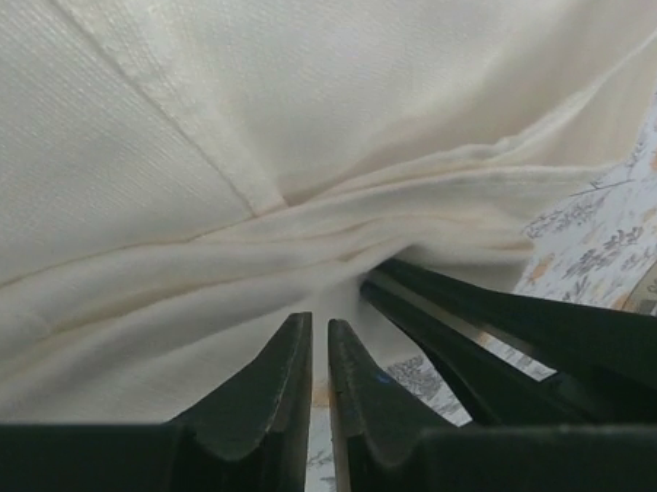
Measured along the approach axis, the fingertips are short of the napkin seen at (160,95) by 15 mm.
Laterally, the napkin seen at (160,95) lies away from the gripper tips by 31 mm to the left.
